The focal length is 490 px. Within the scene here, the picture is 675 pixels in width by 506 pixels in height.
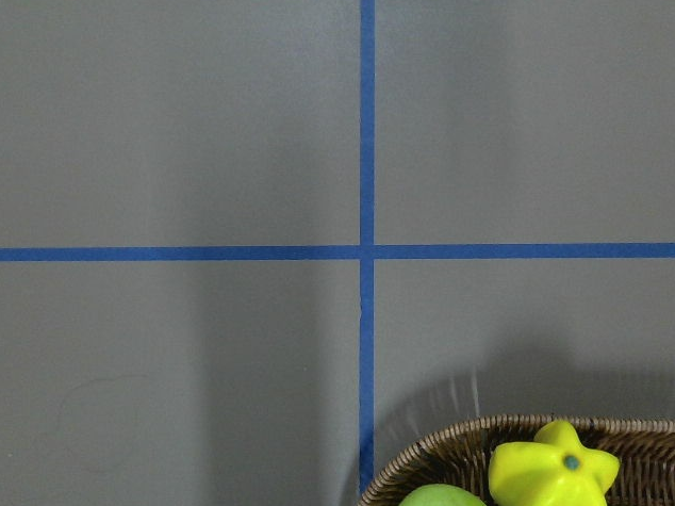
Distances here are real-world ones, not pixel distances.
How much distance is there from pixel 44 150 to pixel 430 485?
1.171 feet

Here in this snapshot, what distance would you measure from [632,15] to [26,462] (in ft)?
1.766

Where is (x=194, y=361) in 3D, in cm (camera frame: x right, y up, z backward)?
(-10.4, -7.9, -35.6)

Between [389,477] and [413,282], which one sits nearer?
[389,477]

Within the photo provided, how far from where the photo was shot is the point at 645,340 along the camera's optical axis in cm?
32.9

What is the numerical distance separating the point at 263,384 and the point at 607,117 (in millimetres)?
299

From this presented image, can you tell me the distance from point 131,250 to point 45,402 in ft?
0.435

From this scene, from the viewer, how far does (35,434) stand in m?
0.368

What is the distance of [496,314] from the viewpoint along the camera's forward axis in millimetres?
337

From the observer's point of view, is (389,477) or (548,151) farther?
(548,151)

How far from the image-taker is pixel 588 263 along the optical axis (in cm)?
33.2

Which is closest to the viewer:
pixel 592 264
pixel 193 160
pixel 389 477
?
pixel 389 477

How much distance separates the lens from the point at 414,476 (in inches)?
12.27

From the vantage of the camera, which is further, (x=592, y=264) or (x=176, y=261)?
(x=176, y=261)

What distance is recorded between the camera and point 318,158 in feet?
1.134

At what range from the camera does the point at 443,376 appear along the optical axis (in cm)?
34.1

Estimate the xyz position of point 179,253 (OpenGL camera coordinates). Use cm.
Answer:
(-11.4, 0.0, -35.5)

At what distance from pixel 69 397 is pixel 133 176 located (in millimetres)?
172

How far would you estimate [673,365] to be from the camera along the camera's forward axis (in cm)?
32.8

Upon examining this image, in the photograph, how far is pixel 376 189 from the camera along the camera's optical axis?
34.3 cm

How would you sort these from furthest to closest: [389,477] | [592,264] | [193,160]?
[193,160] > [592,264] > [389,477]

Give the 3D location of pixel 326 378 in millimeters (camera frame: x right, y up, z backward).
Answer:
(-8, -89, -348)

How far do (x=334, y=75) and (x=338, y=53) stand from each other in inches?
0.59
